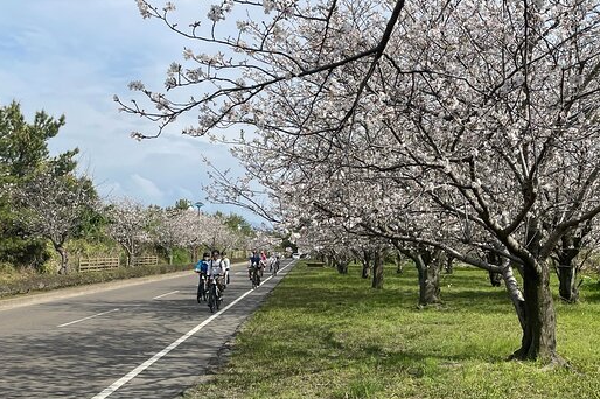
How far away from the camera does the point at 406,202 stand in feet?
31.5

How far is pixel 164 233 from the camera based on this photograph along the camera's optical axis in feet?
229

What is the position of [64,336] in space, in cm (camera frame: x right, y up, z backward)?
(-492, -287, -1348)

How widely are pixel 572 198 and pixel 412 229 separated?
10.9 feet

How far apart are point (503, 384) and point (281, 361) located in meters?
3.75

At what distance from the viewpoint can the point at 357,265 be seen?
232ft

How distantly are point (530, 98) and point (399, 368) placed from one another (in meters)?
4.27

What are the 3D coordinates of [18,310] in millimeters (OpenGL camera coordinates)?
(-8607, -3411, -19750)

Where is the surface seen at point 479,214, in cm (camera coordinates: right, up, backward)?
(241, -20, -843)

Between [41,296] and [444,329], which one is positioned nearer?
[444,329]

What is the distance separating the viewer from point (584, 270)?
41010 millimetres

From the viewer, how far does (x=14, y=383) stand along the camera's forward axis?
28.7ft

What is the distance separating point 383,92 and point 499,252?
334 cm

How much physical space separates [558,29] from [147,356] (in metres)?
8.31

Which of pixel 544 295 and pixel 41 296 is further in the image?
pixel 41 296

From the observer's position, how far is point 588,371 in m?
8.78

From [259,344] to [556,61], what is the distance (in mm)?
7486

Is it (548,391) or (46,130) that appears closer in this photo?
(548,391)

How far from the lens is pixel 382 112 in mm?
7774

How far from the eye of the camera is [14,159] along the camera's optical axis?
1448 inches

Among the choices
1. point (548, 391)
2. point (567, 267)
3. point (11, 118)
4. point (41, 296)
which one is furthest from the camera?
point (11, 118)

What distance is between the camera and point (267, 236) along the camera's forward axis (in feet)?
56.8

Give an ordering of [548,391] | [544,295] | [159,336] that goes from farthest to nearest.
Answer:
1. [159,336]
2. [544,295]
3. [548,391]
